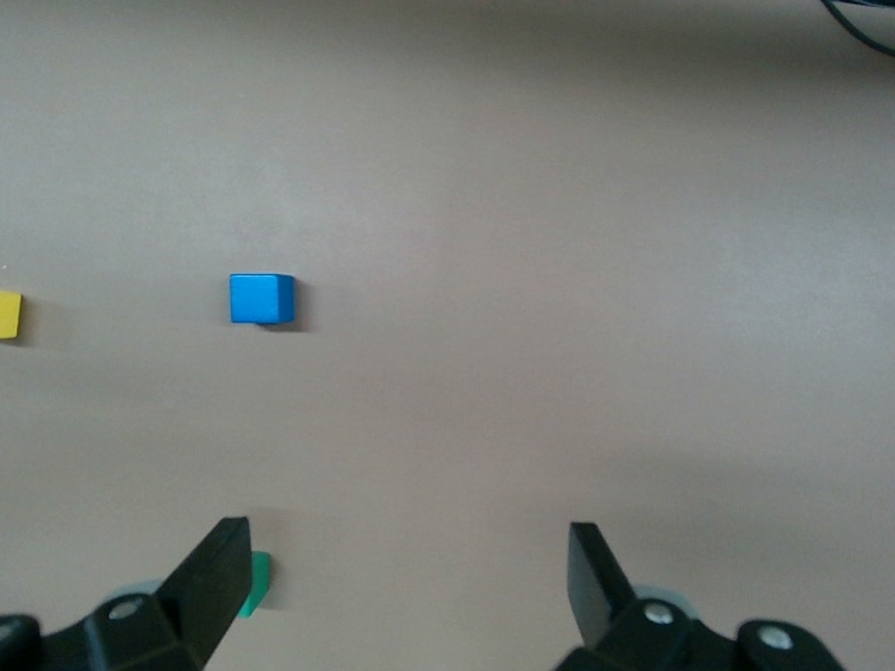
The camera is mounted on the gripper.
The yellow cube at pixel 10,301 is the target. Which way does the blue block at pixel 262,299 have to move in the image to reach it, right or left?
left
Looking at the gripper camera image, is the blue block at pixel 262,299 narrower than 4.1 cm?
No
